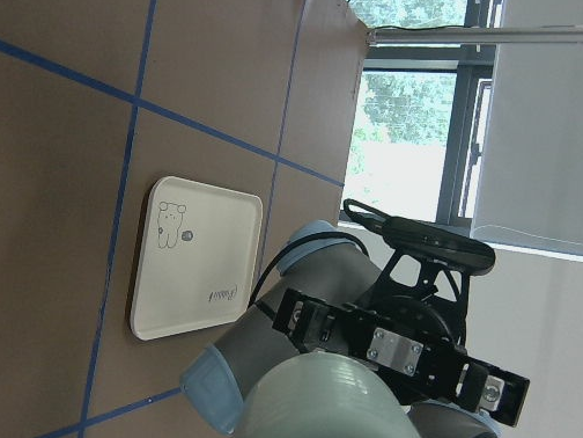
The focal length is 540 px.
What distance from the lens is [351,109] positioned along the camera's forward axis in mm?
1321

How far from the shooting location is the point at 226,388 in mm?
486

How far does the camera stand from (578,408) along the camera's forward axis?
189.2 centimetres

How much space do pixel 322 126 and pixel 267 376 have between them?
103.6 cm

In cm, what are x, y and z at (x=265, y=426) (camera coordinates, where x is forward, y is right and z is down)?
(13.9, -0.7, 5.4)

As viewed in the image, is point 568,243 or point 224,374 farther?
point 568,243

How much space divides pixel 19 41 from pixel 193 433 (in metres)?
0.656

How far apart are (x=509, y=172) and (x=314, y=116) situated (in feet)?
4.120

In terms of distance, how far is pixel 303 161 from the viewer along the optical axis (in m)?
1.121

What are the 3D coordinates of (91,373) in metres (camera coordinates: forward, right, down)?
(0.652, -0.243, 0.188)

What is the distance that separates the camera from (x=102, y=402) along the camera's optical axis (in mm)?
678

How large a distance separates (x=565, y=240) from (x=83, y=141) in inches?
74.24

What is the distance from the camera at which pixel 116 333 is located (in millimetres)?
681

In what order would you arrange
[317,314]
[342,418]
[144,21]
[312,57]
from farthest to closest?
1. [312,57]
2. [144,21]
3. [317,314]
4. [342,418]

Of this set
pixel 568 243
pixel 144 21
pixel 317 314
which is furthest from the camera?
pixel 568 243

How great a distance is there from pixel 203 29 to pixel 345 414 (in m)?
0.702

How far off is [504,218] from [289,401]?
2126mm

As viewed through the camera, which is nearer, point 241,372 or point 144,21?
point 241,372

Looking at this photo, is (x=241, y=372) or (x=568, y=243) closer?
(x=241, y=372)

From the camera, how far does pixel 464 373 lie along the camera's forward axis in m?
0.307

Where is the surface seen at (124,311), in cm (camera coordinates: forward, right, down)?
(68.8, -21.4, 11.8)

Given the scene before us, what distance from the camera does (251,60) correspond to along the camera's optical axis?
0.874 metres

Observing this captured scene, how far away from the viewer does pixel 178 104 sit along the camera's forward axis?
0.725m
